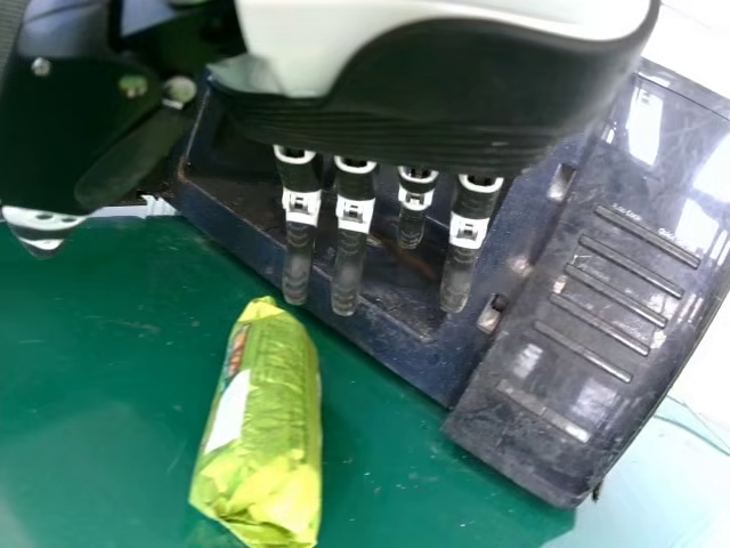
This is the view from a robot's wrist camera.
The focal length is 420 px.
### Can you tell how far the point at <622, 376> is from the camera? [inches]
7.5 in.

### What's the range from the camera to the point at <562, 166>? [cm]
22.9 cm.

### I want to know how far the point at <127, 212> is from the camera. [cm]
35.1 cm.

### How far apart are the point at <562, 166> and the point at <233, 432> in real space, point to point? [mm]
218 mm.

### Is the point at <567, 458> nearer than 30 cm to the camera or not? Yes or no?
Yes.

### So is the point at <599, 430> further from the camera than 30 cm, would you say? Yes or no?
No.

